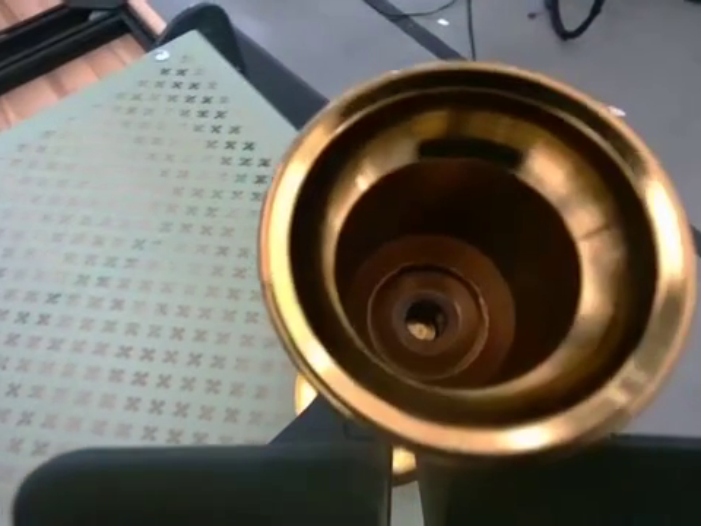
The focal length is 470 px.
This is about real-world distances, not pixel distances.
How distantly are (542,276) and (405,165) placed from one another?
0.032 metres

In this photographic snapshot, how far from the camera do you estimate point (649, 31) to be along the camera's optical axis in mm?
1686

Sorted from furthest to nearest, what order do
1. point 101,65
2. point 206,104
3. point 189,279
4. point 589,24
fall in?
point 589,24 → point 101,65 → point 206,104 → point 189,279

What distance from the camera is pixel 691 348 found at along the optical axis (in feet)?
3.830

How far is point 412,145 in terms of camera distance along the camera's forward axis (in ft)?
0.271

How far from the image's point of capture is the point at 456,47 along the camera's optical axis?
65.13 inches

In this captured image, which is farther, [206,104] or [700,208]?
[700,208]

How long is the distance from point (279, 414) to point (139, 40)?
0.512 meters

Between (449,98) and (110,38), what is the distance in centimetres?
61.1

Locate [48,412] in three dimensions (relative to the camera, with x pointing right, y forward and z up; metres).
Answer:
(-0.134, 0.209, -0.067)

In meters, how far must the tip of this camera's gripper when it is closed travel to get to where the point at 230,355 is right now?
0.129

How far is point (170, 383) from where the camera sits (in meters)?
0.213

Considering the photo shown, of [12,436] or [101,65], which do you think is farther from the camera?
[101,65]

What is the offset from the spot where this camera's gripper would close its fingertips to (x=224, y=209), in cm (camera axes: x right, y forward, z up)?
(-7.8, 14.5, 4.8)

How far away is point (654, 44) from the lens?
5.427 ft

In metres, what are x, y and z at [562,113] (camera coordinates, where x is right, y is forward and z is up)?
(0.034, 0.076, 0.024)

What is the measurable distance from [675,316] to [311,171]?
0.169ft

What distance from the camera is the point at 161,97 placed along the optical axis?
11.42 inches

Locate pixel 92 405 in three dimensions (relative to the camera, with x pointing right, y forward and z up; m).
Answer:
(-0.115, 0.210, -0.064)

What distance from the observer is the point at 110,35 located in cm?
55.2

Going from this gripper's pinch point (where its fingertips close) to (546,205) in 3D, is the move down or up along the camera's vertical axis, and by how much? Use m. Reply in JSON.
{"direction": "up", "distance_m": 0.029}

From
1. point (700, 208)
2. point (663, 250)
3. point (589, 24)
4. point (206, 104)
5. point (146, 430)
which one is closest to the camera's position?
point (663, 250)

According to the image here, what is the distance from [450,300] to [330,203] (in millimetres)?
35

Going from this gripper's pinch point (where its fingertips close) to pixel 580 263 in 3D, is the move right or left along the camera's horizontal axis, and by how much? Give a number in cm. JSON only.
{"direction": "right", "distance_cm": 2.8}

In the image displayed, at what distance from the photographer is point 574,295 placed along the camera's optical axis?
0.251 ft

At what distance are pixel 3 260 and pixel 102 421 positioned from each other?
0.108 metres

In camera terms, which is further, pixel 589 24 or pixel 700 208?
pixel 589 24
